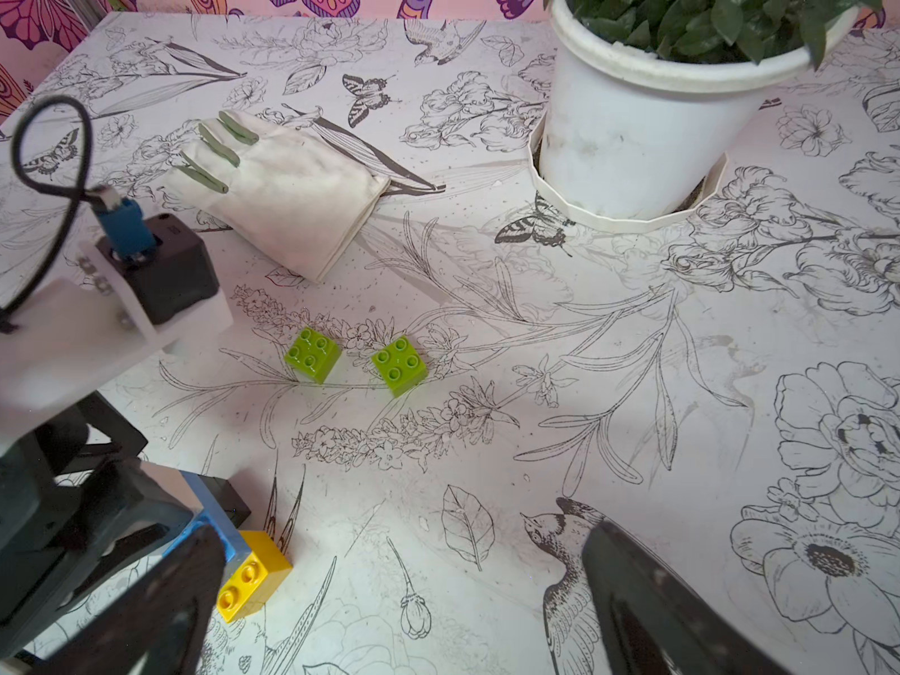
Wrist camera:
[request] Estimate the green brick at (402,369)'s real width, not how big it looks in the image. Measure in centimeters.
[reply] 3.1 centimeters.
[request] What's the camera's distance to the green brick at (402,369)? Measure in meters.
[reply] 0.284 meters.
